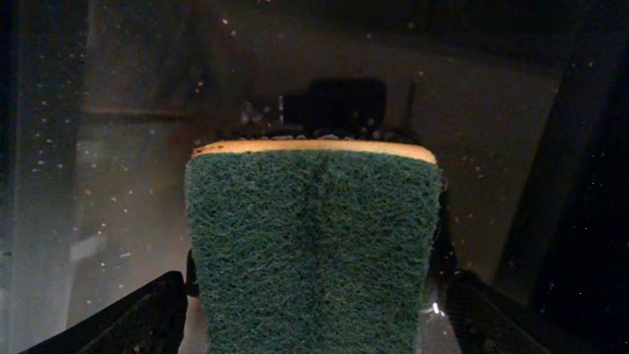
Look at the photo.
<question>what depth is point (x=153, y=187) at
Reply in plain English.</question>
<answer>The scene depth at point (x=153, y=187) is 9.8 cm.</answer>
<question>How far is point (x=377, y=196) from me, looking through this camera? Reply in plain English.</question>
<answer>The range from the camera to point (x=377, y=196) is 7.3 cm.</answer>
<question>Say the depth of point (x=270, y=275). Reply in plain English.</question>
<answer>Point (x=270, y=275) lies at roughly 8.0 cm from the camera.</answer>
